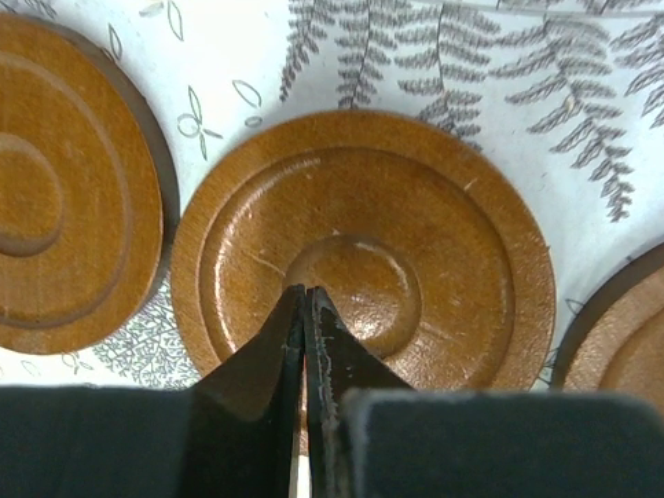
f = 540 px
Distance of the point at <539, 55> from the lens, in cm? The point at <539, 55> sits about 13.5 centimeters away.
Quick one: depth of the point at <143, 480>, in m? Somewhere near 0.031 meters.
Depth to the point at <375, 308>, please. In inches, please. Roughly 6.2 inches from the viewpoint.
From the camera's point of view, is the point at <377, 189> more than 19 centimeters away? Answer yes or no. no
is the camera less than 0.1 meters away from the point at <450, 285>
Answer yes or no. no
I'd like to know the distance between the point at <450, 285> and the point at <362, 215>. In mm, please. Approximately 31 millimeters.
